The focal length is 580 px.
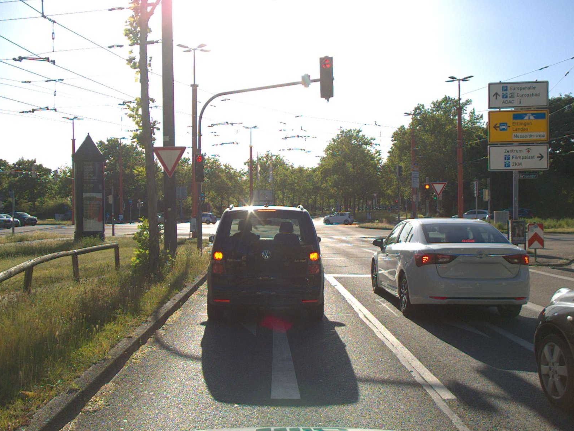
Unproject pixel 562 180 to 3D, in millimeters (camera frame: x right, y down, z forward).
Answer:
(31221, -3788, 66592)

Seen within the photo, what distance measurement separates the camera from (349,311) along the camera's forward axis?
920 cm

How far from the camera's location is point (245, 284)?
7973 mm

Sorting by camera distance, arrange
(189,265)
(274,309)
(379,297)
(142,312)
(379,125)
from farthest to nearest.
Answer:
(379,125), (189,265), (379,297), (274,309), (142,312)

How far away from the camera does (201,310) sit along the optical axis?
9.14 meters

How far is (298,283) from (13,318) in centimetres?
375

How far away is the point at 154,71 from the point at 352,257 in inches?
442

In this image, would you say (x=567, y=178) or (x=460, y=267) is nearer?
(x=460, y=267)

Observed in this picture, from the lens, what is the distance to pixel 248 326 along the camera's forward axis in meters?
7.84

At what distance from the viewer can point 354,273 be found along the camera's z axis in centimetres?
1514

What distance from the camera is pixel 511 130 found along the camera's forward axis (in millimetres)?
22591

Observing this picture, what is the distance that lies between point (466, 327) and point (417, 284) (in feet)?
3.02

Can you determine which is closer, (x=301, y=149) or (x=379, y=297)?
(x=379, y=297)

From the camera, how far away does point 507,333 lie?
7.82m

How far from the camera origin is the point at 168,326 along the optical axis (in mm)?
7904

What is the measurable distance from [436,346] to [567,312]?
2479 mm

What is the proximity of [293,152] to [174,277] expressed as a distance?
27429 millimetres

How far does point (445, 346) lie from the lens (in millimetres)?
6797

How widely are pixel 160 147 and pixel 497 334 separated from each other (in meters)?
9.75

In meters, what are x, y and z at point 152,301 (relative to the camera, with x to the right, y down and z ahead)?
(-2.09, 1.27, 8.93)

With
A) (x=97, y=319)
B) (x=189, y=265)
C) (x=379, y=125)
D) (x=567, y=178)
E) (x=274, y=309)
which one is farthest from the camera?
(x=567, y=178)

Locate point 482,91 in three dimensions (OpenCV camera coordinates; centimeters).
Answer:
(760, -460, 2269)

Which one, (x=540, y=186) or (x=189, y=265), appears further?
(x=540, y=186)
